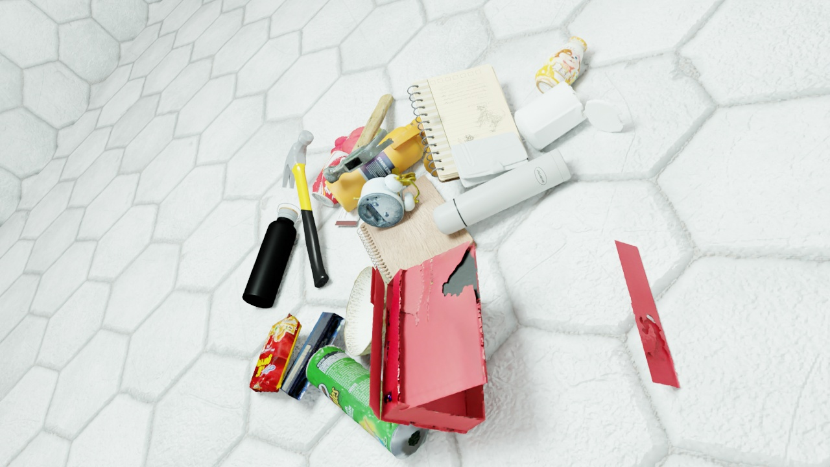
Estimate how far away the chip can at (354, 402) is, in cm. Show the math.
Edges: (313, 354), (419, 446)
Actual span parallel to the image plane ~ 20.8 cm
Span in pixels = sqrt((419 - 313)**2 + (446 - 354)**2) = 140 px
Focal length ~ 600 px
Distance from the camera = focal length * actual span / span in pixels = 600 * 20.8 / 140 = 89.1 cm
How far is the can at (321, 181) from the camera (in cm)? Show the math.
Edges: (336, 150), (326, 206)
Actual span parallel to the image plane ~ 11.8 cm
Span in pixels = sqrt((336 - 326)**2 + (206 - 150)**2) = 57 px
Distance from the camera = focal length * actual span / span in pixels = 600 * 11.8 / 57 = 124.2 cm
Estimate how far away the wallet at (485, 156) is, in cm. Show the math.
Edges: (456, 168), (523, 146)
Actual span parallel to the image plane ~ 11.6 cm
Span in pixels = sqrt((523 - 456)**2 + (168 - 146)**2) = 71 px
Distance from the camera = focal length * actual span / span in pixels = 600 * 11.6 / 71 = 98.0 cm
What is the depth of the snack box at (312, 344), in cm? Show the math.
Edges: (339, 315), (290, 396)
Actual span parallel to the image plane ~ 15.9 cm
Span in pixels = sqrt((339 - 290)**2 + (396 - 315)**2) = 95 px
Distance from the camera = focal length * actual span / span in pixels = 600 * 15.9 / 95 = 100.4 cm
